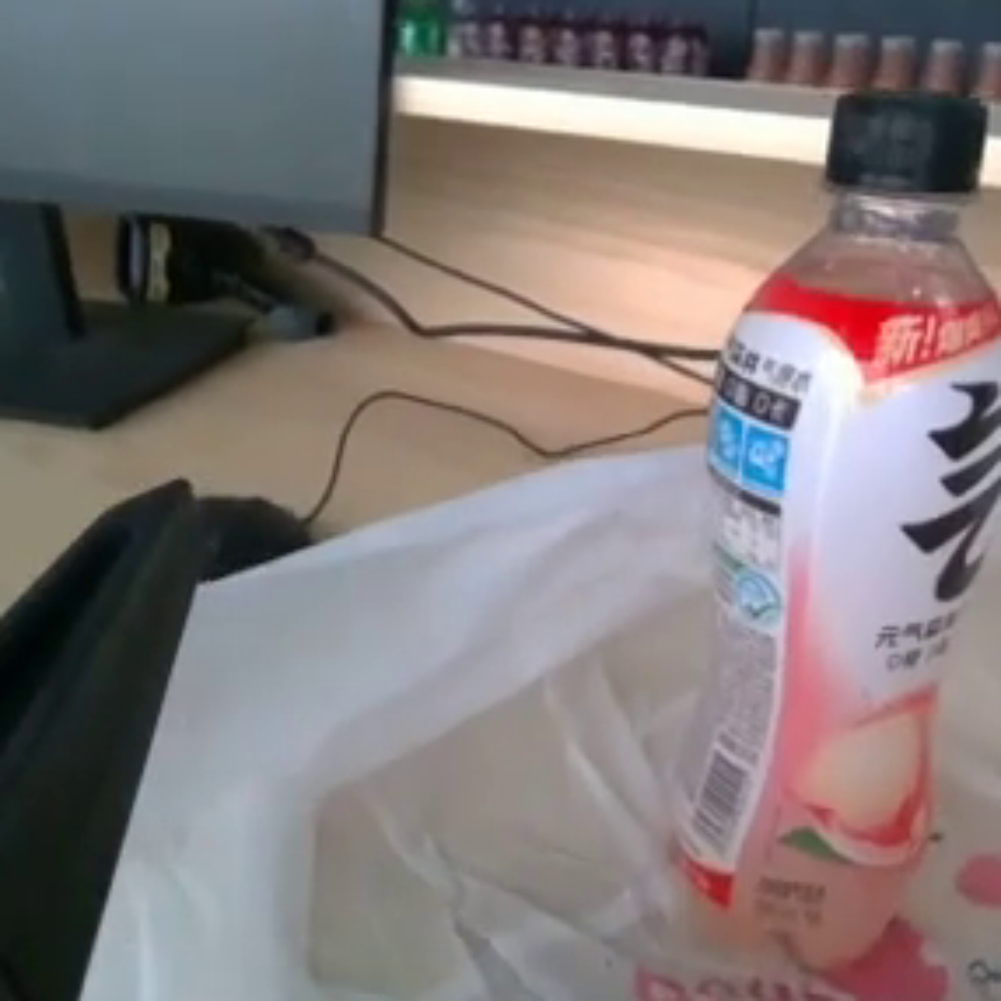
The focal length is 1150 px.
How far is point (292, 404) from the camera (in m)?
0.661
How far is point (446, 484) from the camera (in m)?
0.575
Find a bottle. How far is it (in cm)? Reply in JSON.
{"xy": [866, 386], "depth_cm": 21.5}
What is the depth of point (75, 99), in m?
0.613
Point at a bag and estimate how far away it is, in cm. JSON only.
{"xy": [400, 957], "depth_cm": 28.9}
